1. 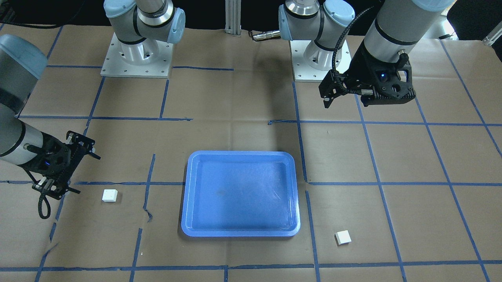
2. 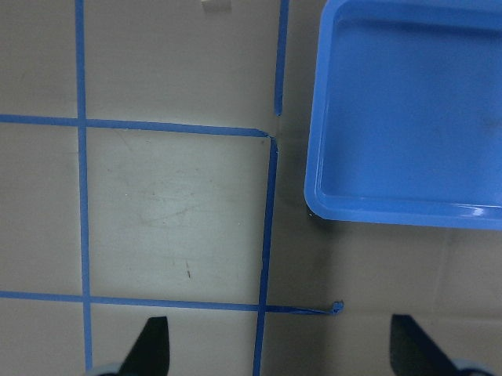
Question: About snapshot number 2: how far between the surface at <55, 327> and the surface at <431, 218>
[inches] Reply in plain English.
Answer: Straight-line distance, the surface at <55, 327> to the surface at <431, 218>: 20.7 in.

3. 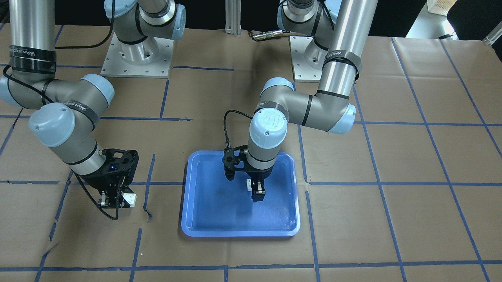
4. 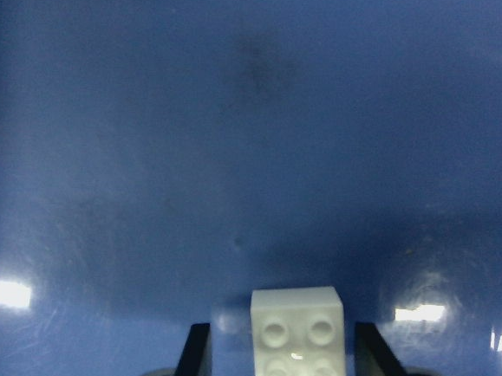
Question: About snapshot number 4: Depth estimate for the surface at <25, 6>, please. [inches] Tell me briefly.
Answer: The surface at <25, 6> sits 6.1 in from the camera.

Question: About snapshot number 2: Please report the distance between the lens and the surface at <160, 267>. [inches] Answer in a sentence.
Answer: The surface at <160, 267> has a depth from the camera of 19.4 in.

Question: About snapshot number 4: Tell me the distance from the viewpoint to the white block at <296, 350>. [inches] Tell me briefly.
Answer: The depth at the white block at <296, 350> is 5.5 in.

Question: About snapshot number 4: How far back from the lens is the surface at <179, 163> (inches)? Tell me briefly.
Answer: The depth of the surface at <179, 163> is 6.2 in.

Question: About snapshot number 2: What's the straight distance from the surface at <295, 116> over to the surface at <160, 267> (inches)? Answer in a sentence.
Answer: The 3D distance between the surface at <295, 116> and the surface at <160, 267> comes to 10.6 in.

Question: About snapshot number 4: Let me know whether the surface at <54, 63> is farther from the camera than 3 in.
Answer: yes

